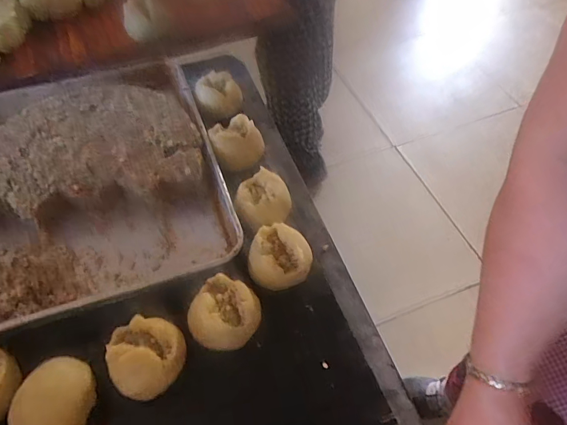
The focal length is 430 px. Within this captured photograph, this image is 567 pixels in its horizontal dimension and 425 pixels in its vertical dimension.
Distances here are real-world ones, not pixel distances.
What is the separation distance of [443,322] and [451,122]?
0.933 meters

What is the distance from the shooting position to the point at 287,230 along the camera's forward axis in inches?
19.74

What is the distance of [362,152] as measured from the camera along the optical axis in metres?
1.598

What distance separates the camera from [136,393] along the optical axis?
41.5 cm

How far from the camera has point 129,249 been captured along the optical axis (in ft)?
1.783

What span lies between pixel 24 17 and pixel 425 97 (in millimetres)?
1397

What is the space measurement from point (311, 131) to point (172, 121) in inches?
31.94

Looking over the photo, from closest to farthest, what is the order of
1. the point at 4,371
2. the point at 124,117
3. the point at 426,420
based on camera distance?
the point at 4,371, the point at 124,117, the point at 426,420

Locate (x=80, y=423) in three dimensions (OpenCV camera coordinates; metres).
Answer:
(-0.189, 0.196, 0.399)

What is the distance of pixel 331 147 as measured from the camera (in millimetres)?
1495

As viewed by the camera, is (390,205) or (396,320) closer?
(396,320)

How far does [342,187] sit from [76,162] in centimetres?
117.5

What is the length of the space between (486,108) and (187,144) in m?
1.636

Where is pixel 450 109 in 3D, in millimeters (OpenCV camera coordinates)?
(685, -424, 1759)

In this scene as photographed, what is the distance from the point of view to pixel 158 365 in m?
0.418

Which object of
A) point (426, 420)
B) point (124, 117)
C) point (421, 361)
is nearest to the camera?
point (124, 117)

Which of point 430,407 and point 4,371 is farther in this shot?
point 430,407

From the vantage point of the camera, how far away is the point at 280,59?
4.097ft

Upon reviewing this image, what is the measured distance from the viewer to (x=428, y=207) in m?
1.813

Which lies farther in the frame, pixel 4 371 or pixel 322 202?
pixel 322 202

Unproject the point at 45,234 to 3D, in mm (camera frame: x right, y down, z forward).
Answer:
(-300, 28, 539)

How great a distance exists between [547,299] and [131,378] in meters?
0.380

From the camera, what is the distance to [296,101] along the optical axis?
127.7 cm
